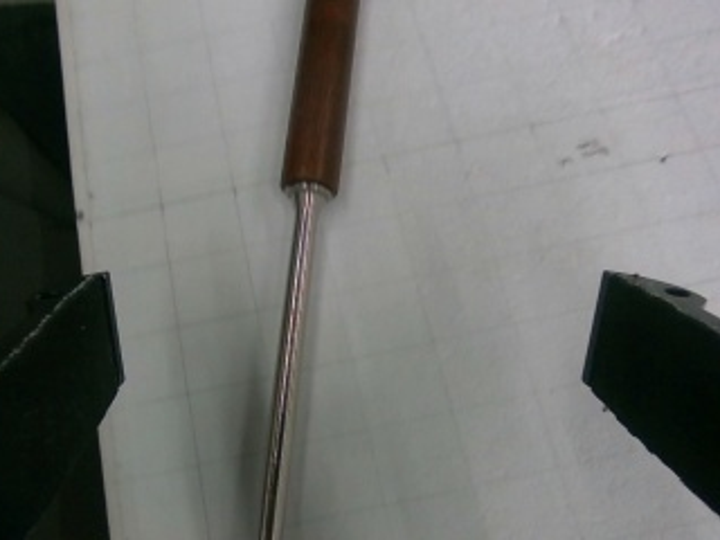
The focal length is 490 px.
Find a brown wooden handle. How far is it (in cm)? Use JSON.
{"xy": [327, 46], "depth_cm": 15.0}
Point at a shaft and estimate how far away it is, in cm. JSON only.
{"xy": [311, 194], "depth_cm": 14.4}
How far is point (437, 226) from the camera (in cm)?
14.8
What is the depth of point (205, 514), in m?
0.132
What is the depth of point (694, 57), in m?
0.157
